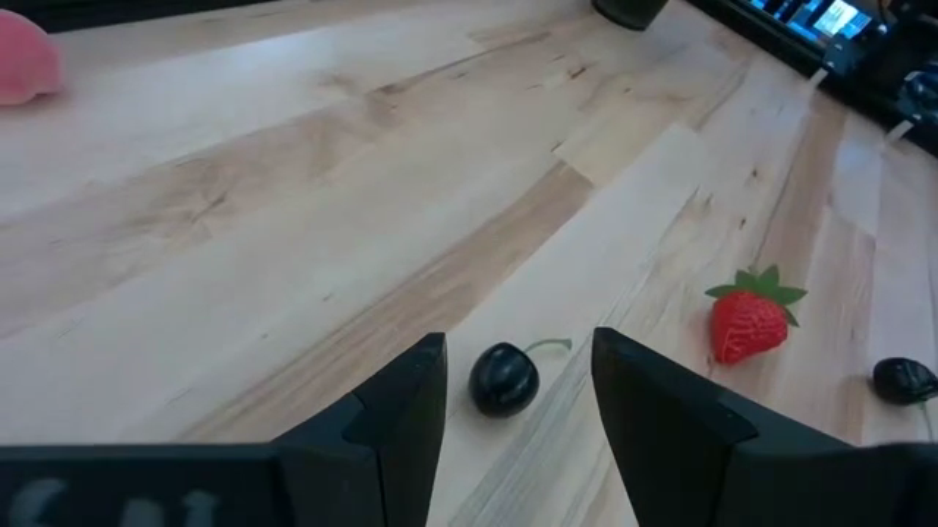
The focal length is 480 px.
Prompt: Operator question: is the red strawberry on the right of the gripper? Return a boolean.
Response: True

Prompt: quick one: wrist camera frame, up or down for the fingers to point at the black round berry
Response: Down

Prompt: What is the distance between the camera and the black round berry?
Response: Approximately 16.6 cm

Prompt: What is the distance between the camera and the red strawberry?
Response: Approximately 22.2 cm

